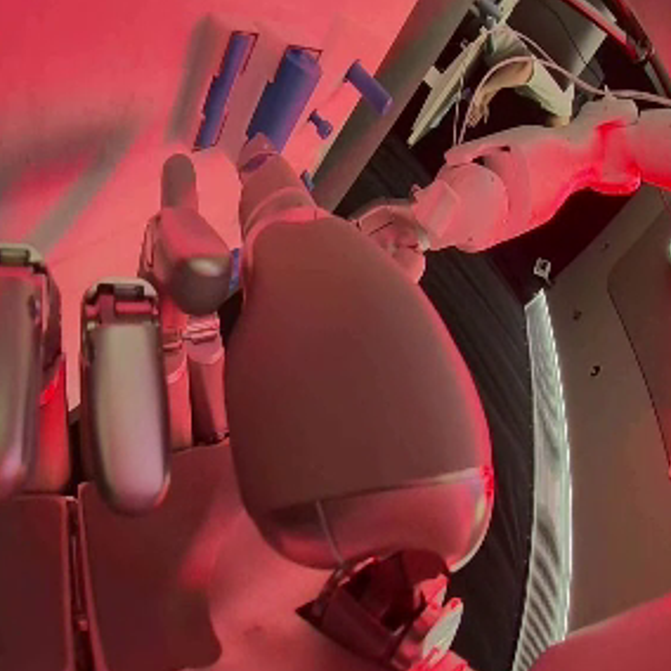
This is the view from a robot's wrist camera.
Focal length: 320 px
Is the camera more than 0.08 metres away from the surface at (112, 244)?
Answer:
Yes
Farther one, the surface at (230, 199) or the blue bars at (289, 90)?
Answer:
The surface at (230, 199)
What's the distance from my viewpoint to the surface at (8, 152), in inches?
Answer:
2.1 inches
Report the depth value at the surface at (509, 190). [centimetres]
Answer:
38.1 centimetres
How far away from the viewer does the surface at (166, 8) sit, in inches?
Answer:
2.8 inches
